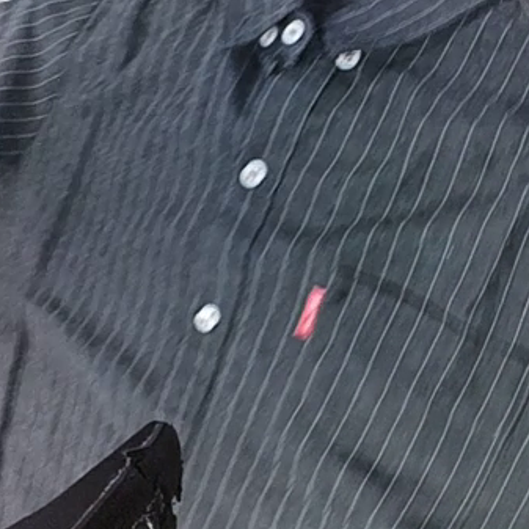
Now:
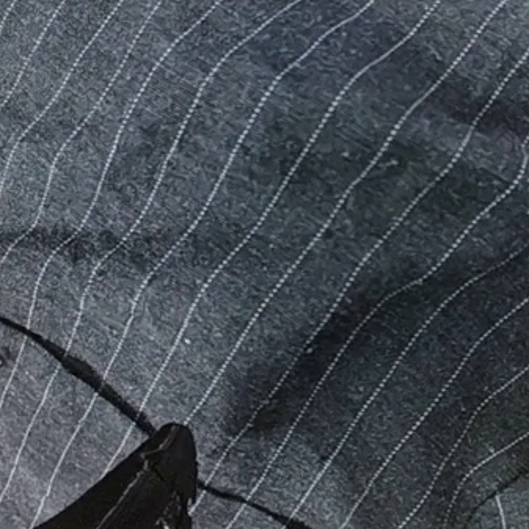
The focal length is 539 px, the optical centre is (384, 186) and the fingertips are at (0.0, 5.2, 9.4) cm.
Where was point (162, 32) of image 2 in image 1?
[414, 117]
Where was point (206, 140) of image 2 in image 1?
[446, 159]
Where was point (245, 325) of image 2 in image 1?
[477, 241]
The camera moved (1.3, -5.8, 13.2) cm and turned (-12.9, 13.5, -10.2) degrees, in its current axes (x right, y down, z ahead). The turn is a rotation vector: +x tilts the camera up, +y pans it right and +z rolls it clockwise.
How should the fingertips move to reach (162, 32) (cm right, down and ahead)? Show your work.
Match in image 1: (414, 117)
Lens distortion: too large to triangulate
Estimated depth ≈ 11.1 cm
Right of the camera ≈ -5.0 cm
Down from the camera ≈ -3.5 cm
From the fingertips = (right, down, depth) - fingertips = (-5.0, -3.5, 11.1) - (0.0, 5.2, 9.4) = (-5.0, -8.7, 1.7) cm
Is that point where the fingertips would close? no
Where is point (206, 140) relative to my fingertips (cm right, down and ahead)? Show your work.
Match in image 1: (446, 159)
Lens distortion: small
Without the rotation = (446, 159) rotated by (12.9, -13.5, 10.2) degrees = (334, 34)
Parallax in x = 334 - 206 = 128 px
Pixels from centre = 334 - 384 = -50 px
Depth = (focal length × move right - pixels from centre × move ahead) / parallax = (539 × 1.3 - (-50) × 13.2) / 128 = (700.7 - (-660)) / 128 = 1360.7 / 128 = 10.6 cm
Right of the camera = (x - centre x) × depth / focal length = (206 - 384) × 10.6 / 539 = -3.5 cm
Down from the camera = (y - centre y) × depth / focal length = (140 - 186) × 10.6 / 539 = -0.9 cm
From the fingertips = (right, down, depth) - fingertips = (-3.5, -0.9, 10.6) - (0.0, 5.2, 9.4) = (-3.5, -6.1, 1.2) cm
Is that point where the fingertips would close? no
